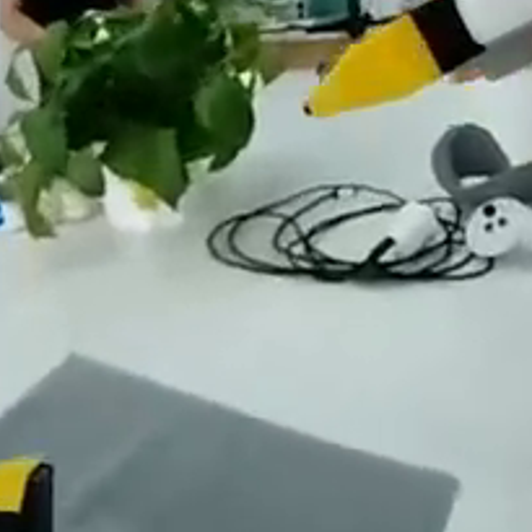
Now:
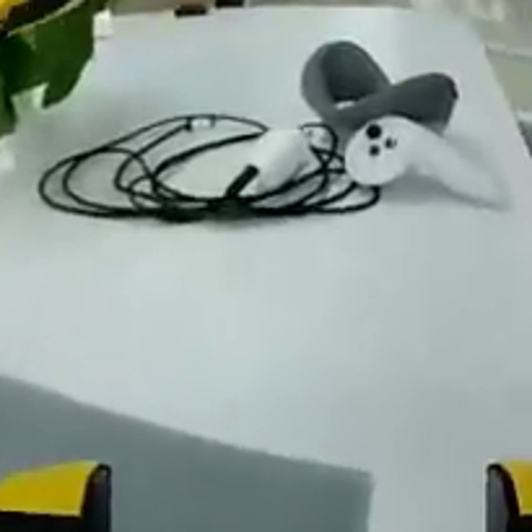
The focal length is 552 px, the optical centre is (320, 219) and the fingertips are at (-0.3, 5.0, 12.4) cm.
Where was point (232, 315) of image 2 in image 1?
[369, 357]
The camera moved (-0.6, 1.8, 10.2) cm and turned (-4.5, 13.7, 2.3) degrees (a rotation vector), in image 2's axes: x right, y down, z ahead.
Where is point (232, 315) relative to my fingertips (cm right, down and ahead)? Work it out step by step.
In image 1: (369, 357)
Lens distortion: too large to triangulate
Depth ≈ 32.1 cm
Right of the camera = (x − centre x) × depth ÷ focal length = (232 − 320) × 32.1 ÷ 552 = -5.1 cm
Down from the camera = (y − centre y) × depth ÷ focal length = (315 − 219) × 32.1 ÷ 552 = 5.6 cm
Offset = (right, down, depth) − fingertips = (-5.1, 5.6, 32.1) − (-0.3, 5.0, 12.4) = (-4.8, 0.6, 19.7) cm
If I closed now, would that point be between the fingertips? no
